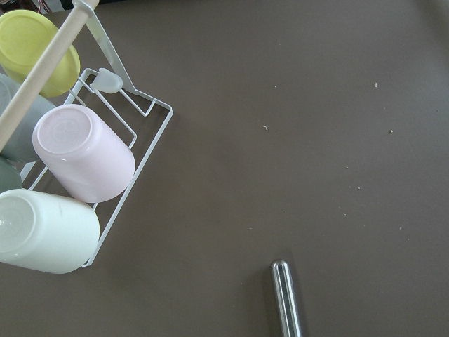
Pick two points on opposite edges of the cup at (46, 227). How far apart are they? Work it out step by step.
Physical size ≈ 6.5 cm
Edges: (39, 270), (53, 195)
Size in pixels = √((53 - 39)² + (270 - 195)²) = 76 px
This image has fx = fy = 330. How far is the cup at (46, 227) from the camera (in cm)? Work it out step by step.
Depth = focal length · physical size / size in pixels = 330 · 6.5 / 76 = 28.2 cm
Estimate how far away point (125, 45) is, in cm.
47.2
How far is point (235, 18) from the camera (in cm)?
48.8
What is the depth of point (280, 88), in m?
0.466
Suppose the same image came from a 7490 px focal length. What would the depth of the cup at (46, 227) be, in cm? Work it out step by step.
Depth = focal length · physical size / size in pixels = 7490 · 6.5 / 76 = 640.6 cm
